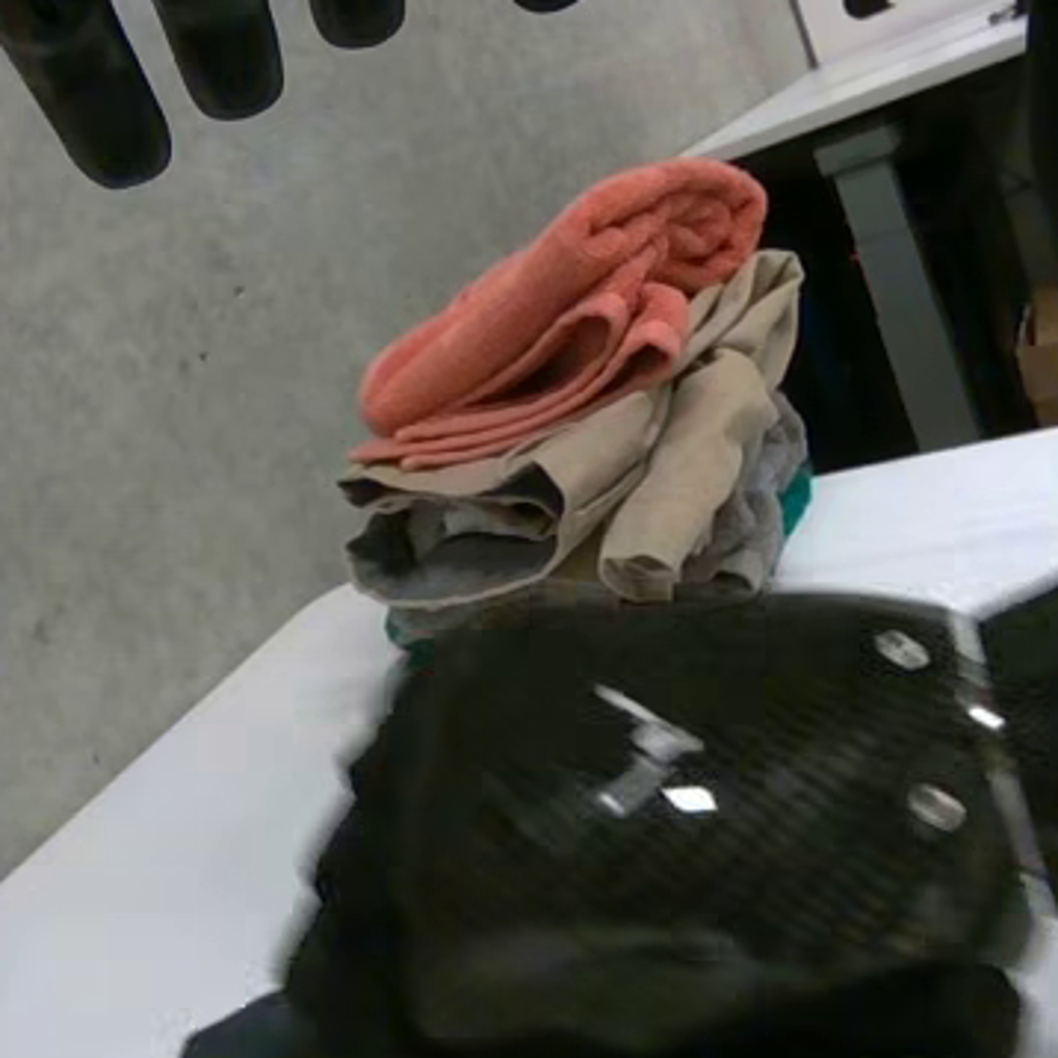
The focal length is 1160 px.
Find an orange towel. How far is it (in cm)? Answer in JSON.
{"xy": [571, 323], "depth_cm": 53.8}
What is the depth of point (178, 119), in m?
0.915
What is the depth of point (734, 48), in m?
2.158
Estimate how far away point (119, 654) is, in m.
0.768
